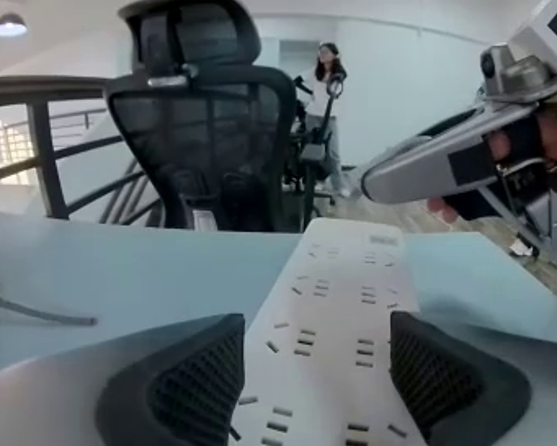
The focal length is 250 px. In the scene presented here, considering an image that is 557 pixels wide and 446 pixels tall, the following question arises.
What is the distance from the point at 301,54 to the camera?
3384mm

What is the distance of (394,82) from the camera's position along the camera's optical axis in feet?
9.322

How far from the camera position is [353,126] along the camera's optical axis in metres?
3.231

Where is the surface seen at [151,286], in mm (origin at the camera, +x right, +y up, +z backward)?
(-109, -55, -203)

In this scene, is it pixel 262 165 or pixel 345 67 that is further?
pixel 345 67

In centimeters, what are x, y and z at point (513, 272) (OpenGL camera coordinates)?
(23.3, -5.8, -18.1)

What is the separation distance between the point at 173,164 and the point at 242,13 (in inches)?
17.70

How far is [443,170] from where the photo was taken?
114 millimetres

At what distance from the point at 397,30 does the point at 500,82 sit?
3.750 m

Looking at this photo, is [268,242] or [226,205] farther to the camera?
[226,205]

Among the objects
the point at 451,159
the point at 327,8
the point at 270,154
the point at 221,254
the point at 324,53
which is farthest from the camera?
the point at 327,8

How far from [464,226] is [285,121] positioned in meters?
2.175

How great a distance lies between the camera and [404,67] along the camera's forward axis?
106.95 inches

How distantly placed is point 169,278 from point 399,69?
375.9cm

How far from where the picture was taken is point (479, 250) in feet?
0.728

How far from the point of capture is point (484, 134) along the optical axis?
0.096 meters

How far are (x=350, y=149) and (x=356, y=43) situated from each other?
4.996 ft

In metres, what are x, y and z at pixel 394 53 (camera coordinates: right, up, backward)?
(1.538, 2.331, -2.646)

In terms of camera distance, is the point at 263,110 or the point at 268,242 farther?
the point at 263,110

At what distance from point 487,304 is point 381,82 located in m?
3.609

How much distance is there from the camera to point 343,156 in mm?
3445

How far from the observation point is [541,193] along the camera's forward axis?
0.097 meters

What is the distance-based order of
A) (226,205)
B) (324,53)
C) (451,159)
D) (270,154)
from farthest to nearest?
(324,53) > (226,205) > (270,154) > (451,159)
